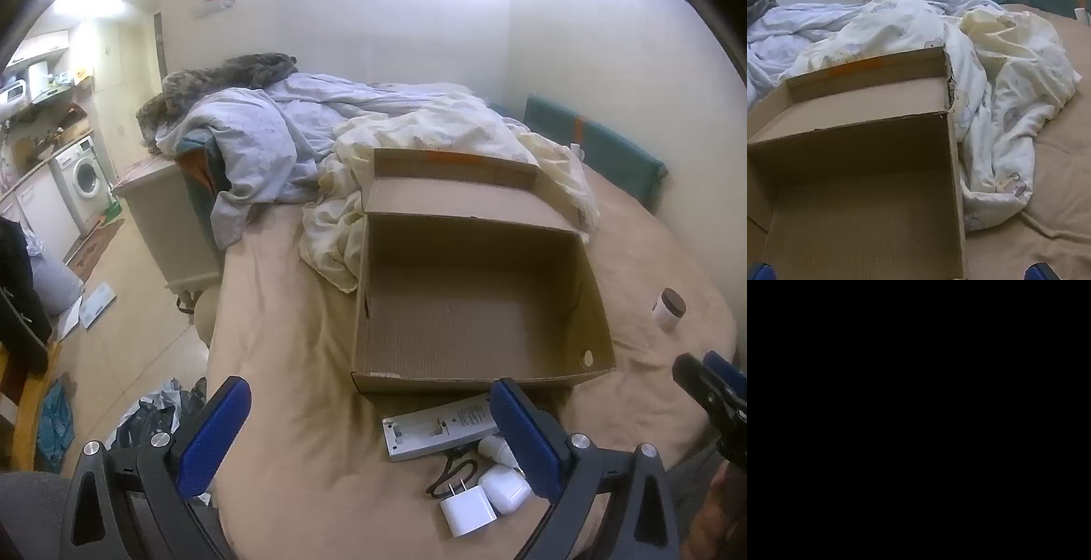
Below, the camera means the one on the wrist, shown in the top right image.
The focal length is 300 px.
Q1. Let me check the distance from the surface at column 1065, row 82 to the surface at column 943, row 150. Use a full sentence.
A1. The surface at column 1065, row 82 and the surface at column 943, row 150 sit about 34.0 cm from each other.

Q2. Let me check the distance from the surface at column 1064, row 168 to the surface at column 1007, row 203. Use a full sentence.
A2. The surface at column 1064, row 168 and the surface at column 1007, row 203 sit about 13.4 cm from each other.

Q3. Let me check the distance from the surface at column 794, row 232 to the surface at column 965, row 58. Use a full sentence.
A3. The surface at column 794, row 232 and the surface at column 965, row 58 sit about 38.1 cm from each other.

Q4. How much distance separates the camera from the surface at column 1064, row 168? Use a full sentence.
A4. The surface at column 1064, row 168 sits 40.2 cm from the camera.

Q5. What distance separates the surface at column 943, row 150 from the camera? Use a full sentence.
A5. The estimated depth of the surface at column 943, row 150 from the camera is 36.8 cm.

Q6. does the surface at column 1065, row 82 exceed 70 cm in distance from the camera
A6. no

